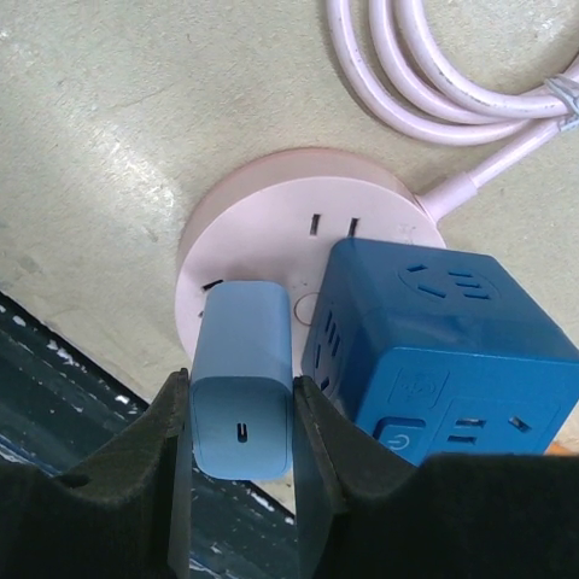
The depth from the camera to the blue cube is 127 mm.
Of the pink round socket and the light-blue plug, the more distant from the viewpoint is the pink round socket.
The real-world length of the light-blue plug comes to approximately 59 mm.
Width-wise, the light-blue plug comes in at 25 mm.
